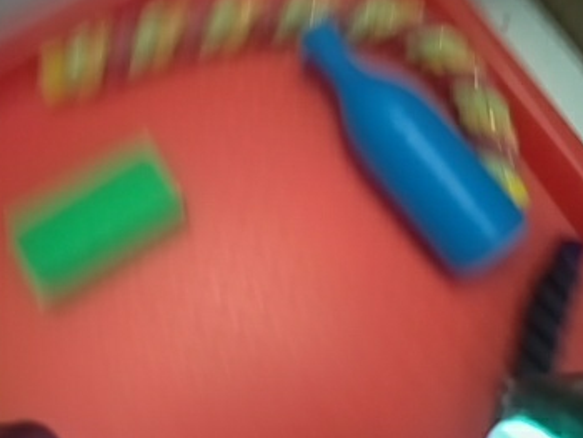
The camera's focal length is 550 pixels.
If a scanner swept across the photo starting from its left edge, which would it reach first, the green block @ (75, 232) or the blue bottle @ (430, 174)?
The green block.
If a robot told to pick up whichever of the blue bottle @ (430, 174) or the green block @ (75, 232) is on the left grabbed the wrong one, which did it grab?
The blue bottle.
